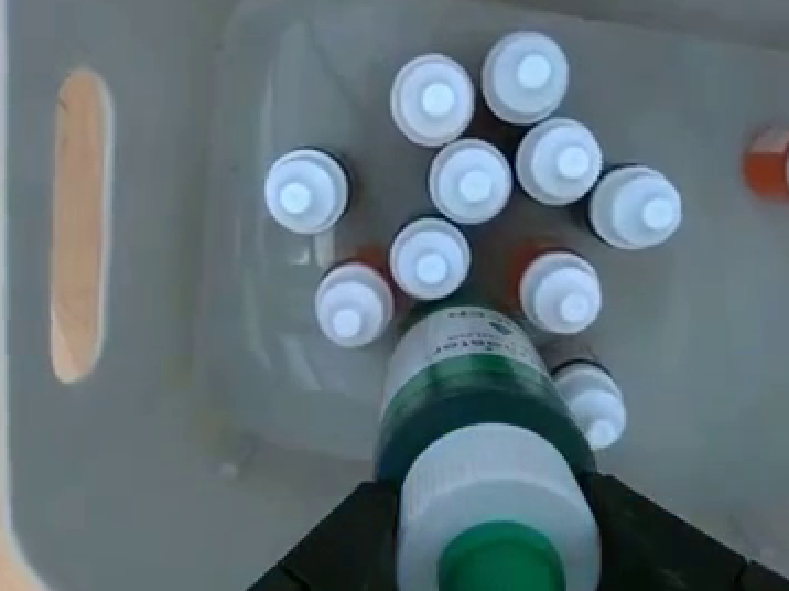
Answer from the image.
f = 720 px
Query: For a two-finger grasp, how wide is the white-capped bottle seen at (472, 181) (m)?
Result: 0.018 metres
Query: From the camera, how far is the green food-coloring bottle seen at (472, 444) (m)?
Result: 0.096 metres
